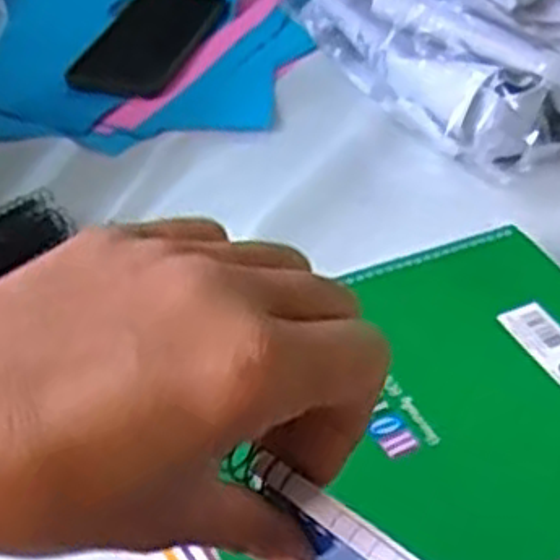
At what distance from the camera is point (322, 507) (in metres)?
0.248

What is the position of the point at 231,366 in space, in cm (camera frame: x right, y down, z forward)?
(-1.0, 1.8, 21.2)

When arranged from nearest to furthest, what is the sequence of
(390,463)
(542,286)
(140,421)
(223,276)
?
(140,421), (223,276), (390,463), (542,286)

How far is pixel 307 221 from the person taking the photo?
0.666m

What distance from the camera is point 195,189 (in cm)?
68.5

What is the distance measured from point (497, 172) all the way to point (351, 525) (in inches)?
17.69

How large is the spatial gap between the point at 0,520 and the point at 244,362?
59 mm

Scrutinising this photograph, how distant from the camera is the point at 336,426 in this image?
9.87 inches

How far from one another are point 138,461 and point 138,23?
709mm

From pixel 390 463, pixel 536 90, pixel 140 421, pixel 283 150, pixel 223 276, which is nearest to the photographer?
pixel 140 421

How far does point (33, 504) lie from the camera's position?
0.206m

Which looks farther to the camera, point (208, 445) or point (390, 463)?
point (390, 463)

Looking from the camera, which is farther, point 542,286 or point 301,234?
point 301,234

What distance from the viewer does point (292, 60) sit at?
2.702 feet

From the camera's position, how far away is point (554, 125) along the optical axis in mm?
683

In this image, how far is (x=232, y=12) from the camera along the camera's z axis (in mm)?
884

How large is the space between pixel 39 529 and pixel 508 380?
1.052ft

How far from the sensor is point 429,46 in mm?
700

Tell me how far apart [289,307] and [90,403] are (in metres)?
0.051

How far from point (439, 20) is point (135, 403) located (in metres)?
0.554

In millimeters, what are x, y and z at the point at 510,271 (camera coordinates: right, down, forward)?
(129, -5, 544)

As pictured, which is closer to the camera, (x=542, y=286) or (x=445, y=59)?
(x=542, y=286)

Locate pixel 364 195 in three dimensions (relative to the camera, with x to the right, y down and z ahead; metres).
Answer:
(0.059, -0.059, 0.686)
